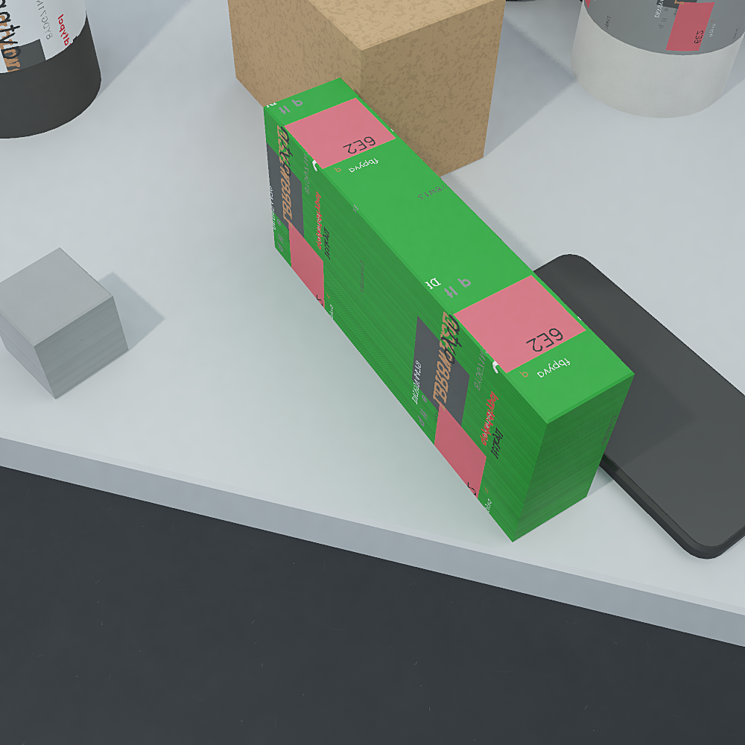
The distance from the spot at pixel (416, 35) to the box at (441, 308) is 146 millimetres.
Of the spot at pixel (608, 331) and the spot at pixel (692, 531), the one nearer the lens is the spot at pixel (692, 531).
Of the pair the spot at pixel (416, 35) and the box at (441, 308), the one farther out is the spot at pixel (416, 35).
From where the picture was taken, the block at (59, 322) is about 393 millimetres away.
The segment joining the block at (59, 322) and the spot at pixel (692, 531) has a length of 260 millimetres.
